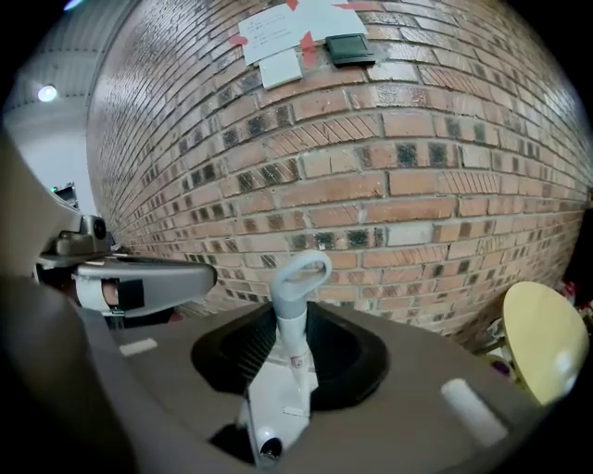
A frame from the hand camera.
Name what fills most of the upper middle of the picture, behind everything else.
A brick wall.
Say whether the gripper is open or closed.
The gripper is closed around a pale grey handle.
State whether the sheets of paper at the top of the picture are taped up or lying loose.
The sheets of paper are taped up.
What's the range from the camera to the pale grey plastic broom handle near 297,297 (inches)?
roughly 3.3 inches
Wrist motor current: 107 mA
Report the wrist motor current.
The wrist motor current is 107 mA.
